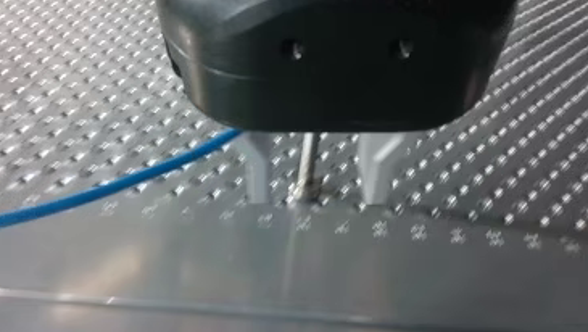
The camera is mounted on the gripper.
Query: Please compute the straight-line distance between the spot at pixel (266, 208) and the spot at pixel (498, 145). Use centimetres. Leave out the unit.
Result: 16.3
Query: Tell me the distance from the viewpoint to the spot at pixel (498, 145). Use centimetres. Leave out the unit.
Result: 32.0
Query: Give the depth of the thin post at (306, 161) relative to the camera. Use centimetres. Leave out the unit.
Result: 25.6
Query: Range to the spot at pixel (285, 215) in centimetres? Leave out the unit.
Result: 25.6
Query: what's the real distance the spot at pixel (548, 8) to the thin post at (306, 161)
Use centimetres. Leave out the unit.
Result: 38.6
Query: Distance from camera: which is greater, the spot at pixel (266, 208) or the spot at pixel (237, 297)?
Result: spot at pixel (266, 208)
